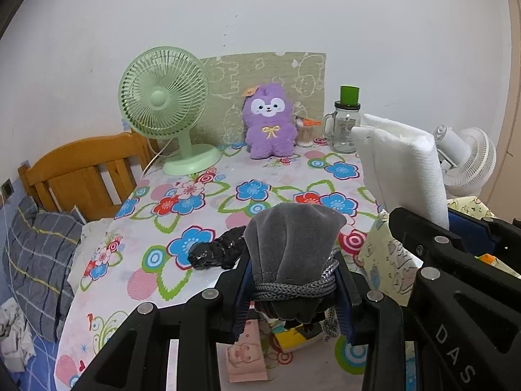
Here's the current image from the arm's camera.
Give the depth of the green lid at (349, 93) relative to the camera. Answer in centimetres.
52.3

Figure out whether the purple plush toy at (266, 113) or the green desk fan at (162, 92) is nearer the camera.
green desk fan

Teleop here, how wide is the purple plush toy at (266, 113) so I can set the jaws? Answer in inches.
5.1

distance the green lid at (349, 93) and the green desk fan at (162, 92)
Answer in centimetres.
44.6

